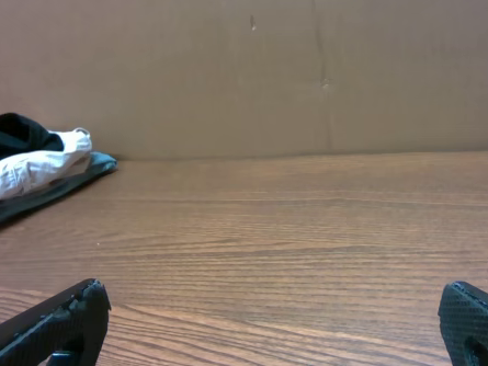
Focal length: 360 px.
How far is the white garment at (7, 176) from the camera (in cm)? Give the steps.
Physical size ≈ 6.2 cm
Endpoints: (1, 160), (15, 196)
Size in pixels = √((15 - 1)² + (196 - 160)²) = 39 px
Depth = focal length × physical size / size in pixels = 360 × 6.2 / 39 = 57.2 cm
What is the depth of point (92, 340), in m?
0.087
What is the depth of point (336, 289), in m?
0.350
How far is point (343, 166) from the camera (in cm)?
59.6
